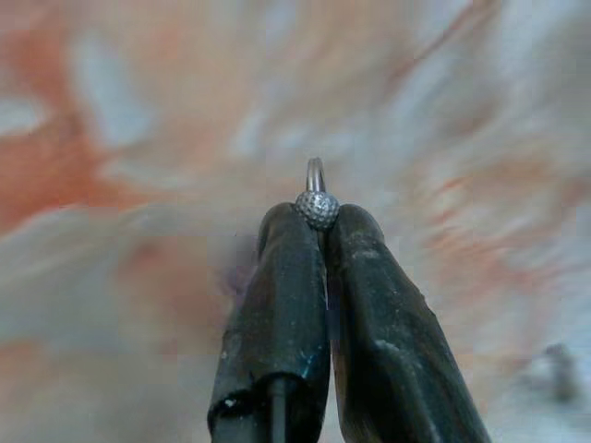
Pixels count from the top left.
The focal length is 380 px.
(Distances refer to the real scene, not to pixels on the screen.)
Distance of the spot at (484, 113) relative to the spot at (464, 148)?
2.2 centimetres

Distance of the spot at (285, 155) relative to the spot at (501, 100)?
15.0 centimetres

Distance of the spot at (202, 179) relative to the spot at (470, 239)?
22.0 centimetres

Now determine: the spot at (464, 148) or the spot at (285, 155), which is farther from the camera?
the spot at (464, 148)

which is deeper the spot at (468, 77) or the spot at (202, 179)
the spot at (468, 77)

